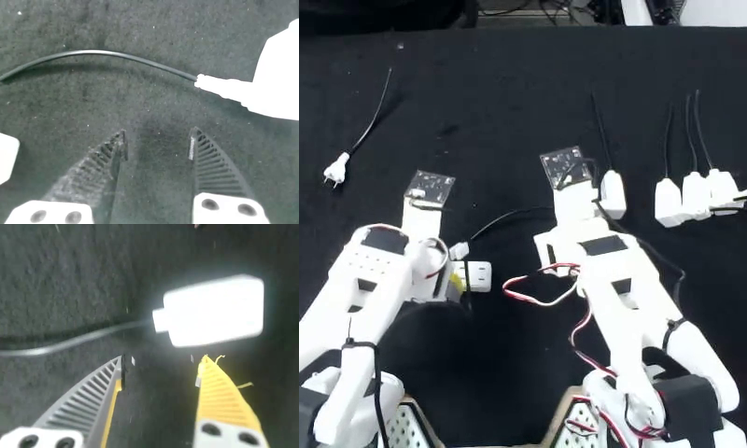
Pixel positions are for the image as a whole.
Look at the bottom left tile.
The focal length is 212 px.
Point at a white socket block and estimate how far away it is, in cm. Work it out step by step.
Pixel: (215, 310)
Opposite edges: (154, 322), (263, 303)
Apparent size = √((263 − 154)² + (322 − 303)²) = 111 px
Real size ≈ 6.2 cm
Depth = focal length × real size / apparent size = 212 × 6.2 / 111 = 11.8 cm
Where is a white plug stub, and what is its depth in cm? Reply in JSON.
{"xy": [161, 319], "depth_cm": 13.0}
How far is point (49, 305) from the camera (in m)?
0.134
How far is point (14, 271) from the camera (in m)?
0.127
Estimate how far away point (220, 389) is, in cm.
9.7
